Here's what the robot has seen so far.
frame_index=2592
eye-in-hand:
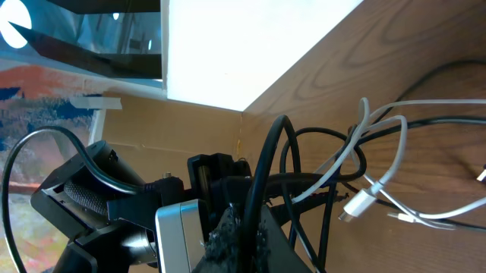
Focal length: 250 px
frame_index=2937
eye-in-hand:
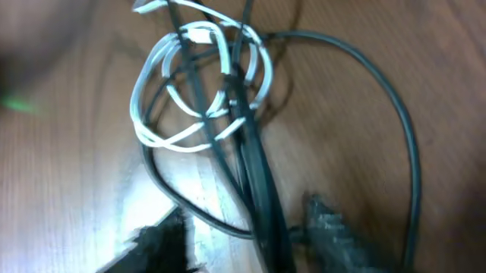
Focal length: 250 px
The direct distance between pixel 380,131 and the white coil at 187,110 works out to five inches.
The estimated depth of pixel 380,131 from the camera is six inches.
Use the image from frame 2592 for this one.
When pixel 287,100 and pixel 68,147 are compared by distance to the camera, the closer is pixel 287,100.
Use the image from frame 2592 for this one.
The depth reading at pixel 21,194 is thirty-five inches.
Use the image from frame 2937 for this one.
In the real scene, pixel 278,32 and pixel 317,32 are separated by one inch, point to point.
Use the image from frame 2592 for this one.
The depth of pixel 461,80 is eleven inches.
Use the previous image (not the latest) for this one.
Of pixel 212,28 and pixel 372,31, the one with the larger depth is pixel 212,28.
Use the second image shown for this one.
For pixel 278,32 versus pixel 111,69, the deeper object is pixel 111,69.
